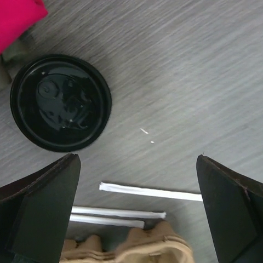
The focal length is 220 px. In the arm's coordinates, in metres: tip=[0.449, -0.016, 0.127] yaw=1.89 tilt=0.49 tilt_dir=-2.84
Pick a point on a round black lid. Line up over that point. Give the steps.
Round black lid: pixel (61, 102)
Going straight down, the gripper lands at: (137, 114)
Gap right in the picture ≈ -0.074 m
Gap up in the picture ≈ 0.021 m
Picture right, in the arm's axes = (cos(yaw), sin(yaw)) = (cos(1.89), sin(1.89)) = (-0.314, 0.949)
Picture up, in the arm's axes = (-sin(yaw), cos(yaw)) = (-0.949, -0.314)
Move = gap right * picture right + gap up * picture up = -0.074 * (-0.314, 0.949) + 0.021 * (-0.949, -0.314) = (0.003, -0.077) m
New position = tip + move = (0.449, -0.016) + (0.003, -0.077) = (0.452, -0.093) m
Length of the move = sqrt(0.003^2 + (-0.077)^2) = 0.077 m
Lined up before moving (within 0.02 m)? 0.077 >= 0.02, so no
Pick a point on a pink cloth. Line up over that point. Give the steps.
Pink cloth: pixel (0, 27)
Going straight down, the gripper lands at: (137, 114)
Gap right in the picture ≈ -0.098 m
Gap up in the picture ≈ 0.085 m
Picture right, in the arm's axes = (cos(yaw), sin(yaw)) = (cos(1.89), sin(1.89)) = (-0.314, 0.949)
Picture up, in the arm's axes = (-sin(yaw), cos(yaw)) = (-0.949, -0.314)
Move = gap right * picture right + gap up * picture up = -0.098 * (-0.314, 0.949) + 0.085 * (-0.949, -0.314) = (-0.050, -0.120) m
New position = tip + move = (0.449, -0.016) + (-0.050, -0.120) = (0.399, -0.136) m
Length of the move = sqrt((-0.050)^2 + (-0.120)^2) = 0.130 m
Lined up before moving (within 0.02 m)? 0.130 >= 0.02, so no
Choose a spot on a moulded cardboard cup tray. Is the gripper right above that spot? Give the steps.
Moulded cardboard cup tray: pixel (131, 249)
Going straight down, the gripper lands at: (137, 114)
Gap right in the picture ≈ -0.008 m
Gap up in the picture ≈ -0.161 m
Picture right, in the arm's axes = (cos(yaw), sin(yaw)) = (cos(1.89), sin(1.89)) = (-0.314, 0.949)
Picture up, in the arm's axes = (-sin(yaw), cos(yaw)) = (-0.949, -0.314)
Move = gap right * picture right + gap up * picture up = -0.008 * (-0.314, 0.949) + (-0.161) * (-0.949, -0.314) = (0.155, 0.043) m
New position = tip + move = (0.449, -0.016) + (0.155, 0.043) = (0.604, 0.027) m
Length of the move = sqrt(0.155^2 + 0.043^2) = 0.161 m
Lined up (within 0.02 m)? 0.161 >= 0.02, so no
